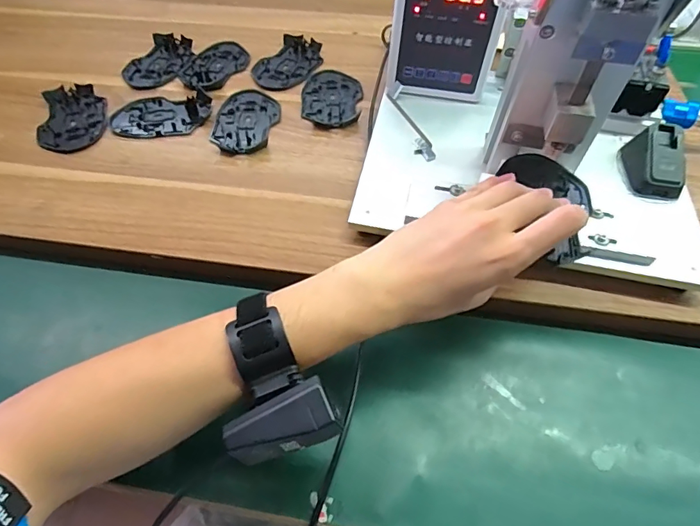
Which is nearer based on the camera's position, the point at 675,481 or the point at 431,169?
the point at 675,481

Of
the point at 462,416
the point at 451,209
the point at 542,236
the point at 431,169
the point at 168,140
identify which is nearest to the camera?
the point at 542,236

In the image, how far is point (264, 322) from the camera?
28.4cm

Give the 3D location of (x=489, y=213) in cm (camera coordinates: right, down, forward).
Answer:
(9.1, -3.3, 29.9)

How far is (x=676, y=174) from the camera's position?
1.349 feet

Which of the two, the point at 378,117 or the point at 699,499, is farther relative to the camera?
the point at 378,117

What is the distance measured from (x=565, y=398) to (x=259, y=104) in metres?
0.440

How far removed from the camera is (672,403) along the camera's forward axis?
1.214ft

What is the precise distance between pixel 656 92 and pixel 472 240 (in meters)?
0.298

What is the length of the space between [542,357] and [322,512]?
0.213 m

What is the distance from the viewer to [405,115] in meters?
0.487

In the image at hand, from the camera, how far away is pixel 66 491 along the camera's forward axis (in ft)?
0.872

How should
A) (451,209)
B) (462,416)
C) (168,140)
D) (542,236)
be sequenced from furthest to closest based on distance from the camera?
(168,140), (462,416), (451,209), (542,236)

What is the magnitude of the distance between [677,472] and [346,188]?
349mm

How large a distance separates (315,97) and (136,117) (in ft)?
0.705

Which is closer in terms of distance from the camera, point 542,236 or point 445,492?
point 542,236

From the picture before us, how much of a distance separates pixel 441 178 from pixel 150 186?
0.299 m

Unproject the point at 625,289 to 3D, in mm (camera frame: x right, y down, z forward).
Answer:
(231, 21, 392)

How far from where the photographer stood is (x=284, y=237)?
16.62 inches

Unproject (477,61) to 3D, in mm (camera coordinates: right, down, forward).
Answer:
(132, -211, 466)

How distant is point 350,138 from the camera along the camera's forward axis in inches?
19.93

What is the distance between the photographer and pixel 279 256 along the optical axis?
1.351 ft

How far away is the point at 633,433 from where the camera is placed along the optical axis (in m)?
0.357
